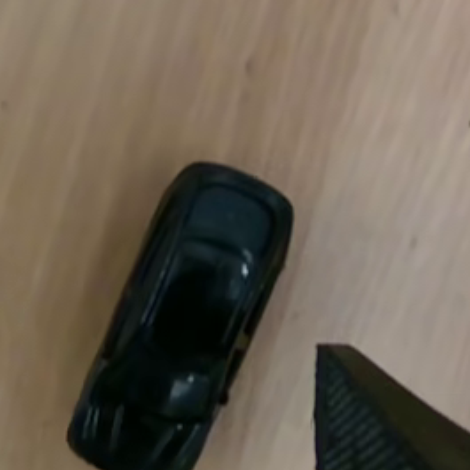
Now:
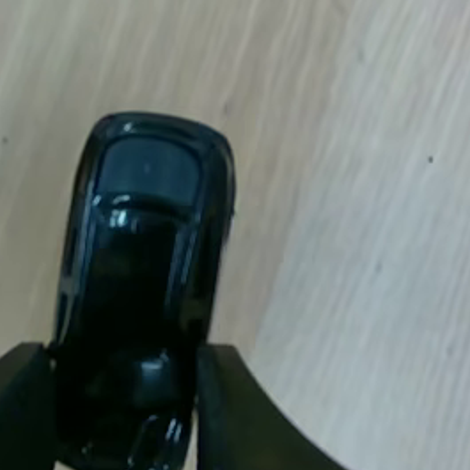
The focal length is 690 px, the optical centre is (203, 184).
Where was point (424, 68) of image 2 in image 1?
[465, 21]
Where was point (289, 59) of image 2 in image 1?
[317, 12]
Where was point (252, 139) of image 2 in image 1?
[277, 100]
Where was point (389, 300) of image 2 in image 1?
[426, 277]
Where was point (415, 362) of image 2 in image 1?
[455, 344]
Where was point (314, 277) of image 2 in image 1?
[344, 251]
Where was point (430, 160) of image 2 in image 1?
out of view
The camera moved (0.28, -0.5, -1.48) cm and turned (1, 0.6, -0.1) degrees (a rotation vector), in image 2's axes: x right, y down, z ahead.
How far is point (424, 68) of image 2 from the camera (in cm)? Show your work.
In image 1: (465, 21)
Lens distortion: small
Without the rotation = (465, 21) rotated by (-1, -0.6, 0.1) degrees = (456, 35)
Disparity in y = 35 - 68 = -33 px
Pixels from centre = 35 - 184 = -149 px
Depth = (focal length × move down - pixels from centre × move ahead) / disparity = (690 × (-0.5) - (-149) × (-1.48)) / (-33) = (-345 - 220.52) / (-33) = -565.52 / (-33) = 17.1 cm
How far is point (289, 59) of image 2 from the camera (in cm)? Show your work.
In image 1: (317, 12)
Lens distortion: small
Without the rotation = (317, 12) rotated by (-1, -0.6, 0.1) degrees = (309, 25)
Disparity in y = 25 - 59 = -34 px
Pixels from centre = 25 - 184 = -159 px
Depth = (focal length × move down - pixels from centre × move ahead) / disparity = (690 × (-0.5) - (-159) × (-1.48)) / (-34) = (-345 - 235.32) / (-34) = -580.32 / (-34) = 17.1 cm
